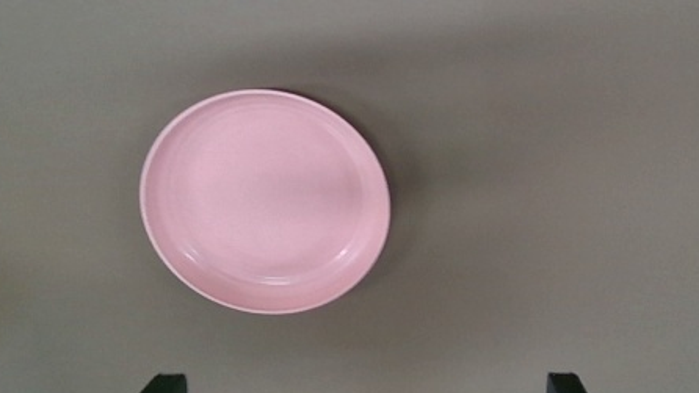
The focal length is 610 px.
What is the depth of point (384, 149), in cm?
49.8
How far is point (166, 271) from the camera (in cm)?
52.9
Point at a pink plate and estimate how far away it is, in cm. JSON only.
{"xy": [265, 193], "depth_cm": 50.5}
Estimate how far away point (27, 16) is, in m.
0.448
